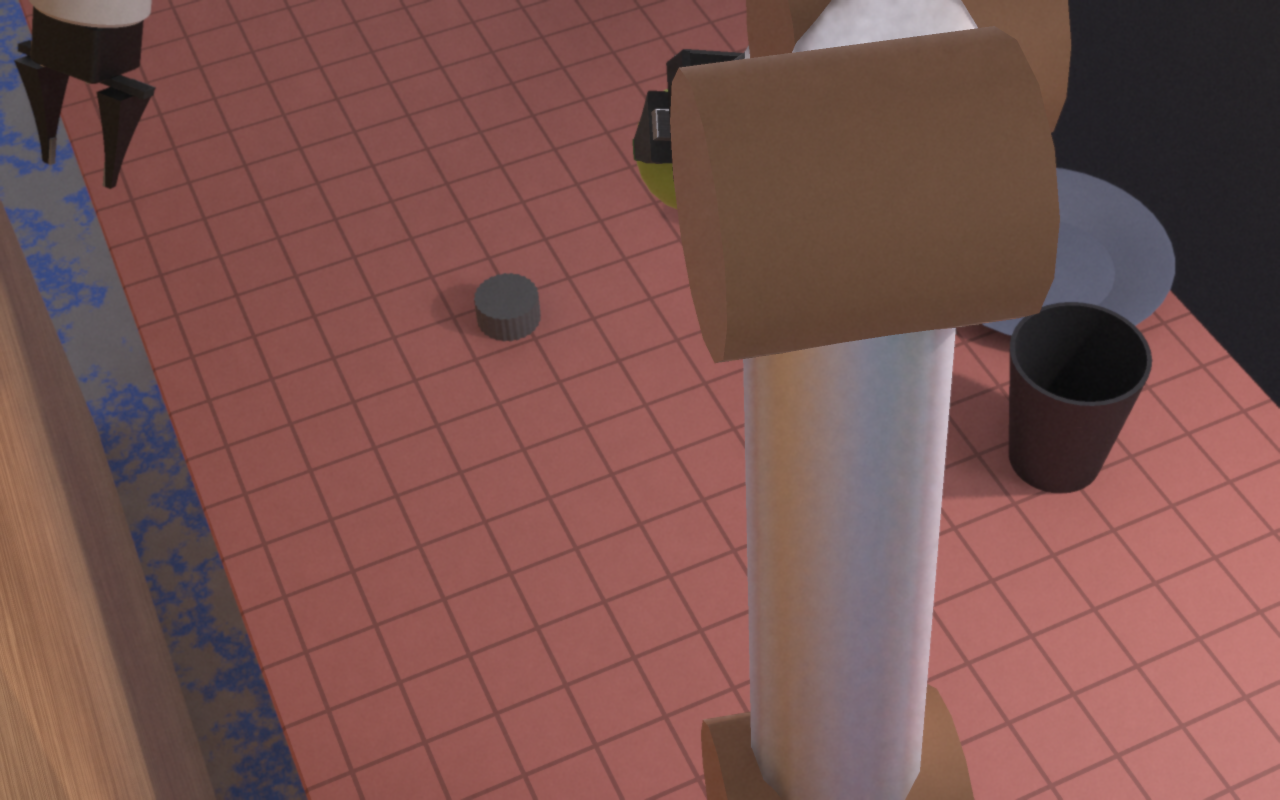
camera distance: the cap near 507,307 less than the spot at pixel 900,589?

no

From where this photo was taken, how far away is the spot at pixel 676,381? (in mm) Roughly is fine.

1188 mm

Quick one: depth of the cup near 1075,370? (in mm) Roughly is fine.

1118 mm

The spot at pixel 551,456 is how far from the camera? (in mm) Roughly is fine.

1148 mm

What's the depth to the spot at pixel 1161,21? (in mm) Roughly is fine.

1560 mm

what is distance of the spot at pixel 807,36 to the camera
(in mm) Roughly is fine.

639 mm

